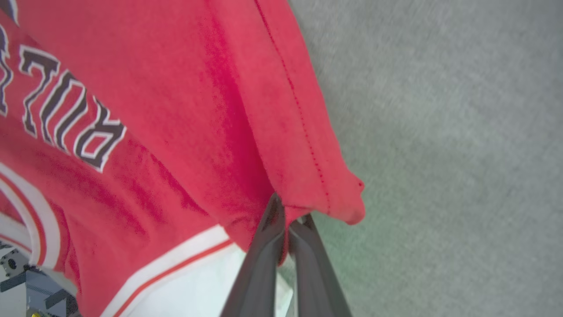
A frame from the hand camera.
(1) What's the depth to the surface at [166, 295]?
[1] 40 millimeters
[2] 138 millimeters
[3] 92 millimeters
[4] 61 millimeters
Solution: 2
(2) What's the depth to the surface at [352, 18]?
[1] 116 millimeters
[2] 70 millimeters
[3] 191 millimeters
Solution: 1
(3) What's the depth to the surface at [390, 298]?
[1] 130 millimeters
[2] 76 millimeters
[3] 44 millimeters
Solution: 1
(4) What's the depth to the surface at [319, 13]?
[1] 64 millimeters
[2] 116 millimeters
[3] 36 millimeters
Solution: 2
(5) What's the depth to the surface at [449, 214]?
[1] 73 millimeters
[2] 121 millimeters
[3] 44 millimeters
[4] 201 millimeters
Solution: 2
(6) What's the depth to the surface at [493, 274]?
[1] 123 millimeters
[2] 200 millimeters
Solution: 1
